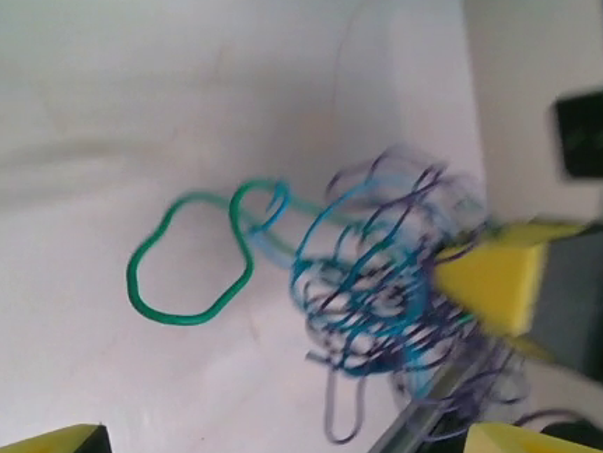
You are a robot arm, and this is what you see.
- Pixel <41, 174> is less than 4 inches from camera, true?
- No.
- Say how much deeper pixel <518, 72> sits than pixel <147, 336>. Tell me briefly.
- The distance from the camera to pixel <518, 72> exceeds that to pixel <147, 336> by 16.8 inches.
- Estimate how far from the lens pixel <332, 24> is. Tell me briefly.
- The depth of pixel <332, 24> is 14.6 inches.
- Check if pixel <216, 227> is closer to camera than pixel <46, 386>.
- No.
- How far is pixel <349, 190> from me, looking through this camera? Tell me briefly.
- Relative to the camera, pixel <349, 190> sits at a depth of 14.7 inches.
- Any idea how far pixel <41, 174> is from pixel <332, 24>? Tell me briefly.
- The straight-line distance between pixel <41, 174> and pixel <332, 24> is 9.5 inches.
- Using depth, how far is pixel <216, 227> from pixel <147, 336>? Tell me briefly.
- The Euclidean distance from pixel <216, 227> to pixel <147, 336> measures 2.5 inches.
